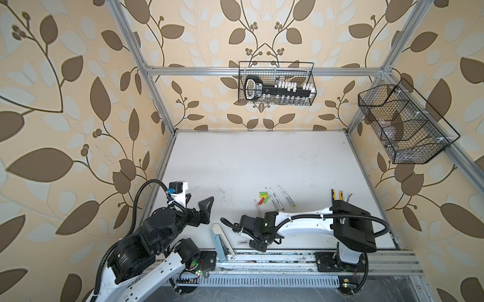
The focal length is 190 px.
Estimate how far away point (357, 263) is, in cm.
62.1
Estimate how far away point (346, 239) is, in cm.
43.4
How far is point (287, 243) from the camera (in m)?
0.80
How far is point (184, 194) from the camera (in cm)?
54.9
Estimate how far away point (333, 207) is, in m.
0.47
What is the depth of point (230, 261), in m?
0.77
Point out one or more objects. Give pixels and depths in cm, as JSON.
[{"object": "blue white stapler", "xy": [225, 252], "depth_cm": 75.3}]
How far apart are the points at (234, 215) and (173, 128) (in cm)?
75.2
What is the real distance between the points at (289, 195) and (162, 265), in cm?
60.2
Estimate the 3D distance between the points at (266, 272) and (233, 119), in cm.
85.9
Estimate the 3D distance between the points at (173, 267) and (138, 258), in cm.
24.1
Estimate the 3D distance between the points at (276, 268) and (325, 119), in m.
0.90
